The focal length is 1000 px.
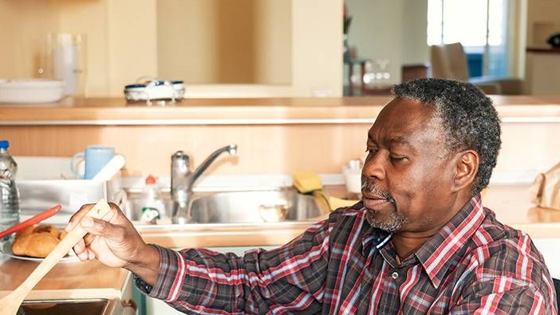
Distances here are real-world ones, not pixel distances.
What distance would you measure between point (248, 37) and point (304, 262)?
4.10m

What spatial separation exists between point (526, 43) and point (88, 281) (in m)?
11.3

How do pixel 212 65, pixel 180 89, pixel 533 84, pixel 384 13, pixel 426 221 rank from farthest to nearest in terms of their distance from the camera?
pixel 533 84
pixel 384 13
pixel 212 65
pixel 180 89
pixel 426 221

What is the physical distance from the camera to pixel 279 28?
5.63 metres

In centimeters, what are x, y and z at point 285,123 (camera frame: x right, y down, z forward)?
(2, -11, 321)

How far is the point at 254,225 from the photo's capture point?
265 centimetres

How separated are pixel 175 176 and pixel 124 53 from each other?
2067 mm

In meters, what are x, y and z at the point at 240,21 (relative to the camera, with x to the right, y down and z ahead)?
(-0.22, -0.78, 5.84)

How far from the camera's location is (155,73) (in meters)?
5.01

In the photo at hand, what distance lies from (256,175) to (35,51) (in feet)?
5.43

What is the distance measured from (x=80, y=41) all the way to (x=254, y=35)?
4.82 feet

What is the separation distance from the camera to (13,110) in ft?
10.1

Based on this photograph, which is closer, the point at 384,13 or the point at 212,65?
the point at 212,65

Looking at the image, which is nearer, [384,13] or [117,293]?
[117,293]

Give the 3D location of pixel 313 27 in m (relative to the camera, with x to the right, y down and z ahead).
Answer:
(0.16, -0.62, 4.83)

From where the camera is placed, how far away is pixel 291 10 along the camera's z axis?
4.82 metres

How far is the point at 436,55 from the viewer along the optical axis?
10697 millimetres

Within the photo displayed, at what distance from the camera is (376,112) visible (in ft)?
10.4

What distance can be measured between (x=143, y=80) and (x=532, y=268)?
250cm

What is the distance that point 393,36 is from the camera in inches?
278

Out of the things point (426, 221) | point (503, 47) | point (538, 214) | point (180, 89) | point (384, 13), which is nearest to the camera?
point (426, 221)

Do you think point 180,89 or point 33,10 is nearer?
point 180,89

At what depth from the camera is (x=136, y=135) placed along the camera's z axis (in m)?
3.21
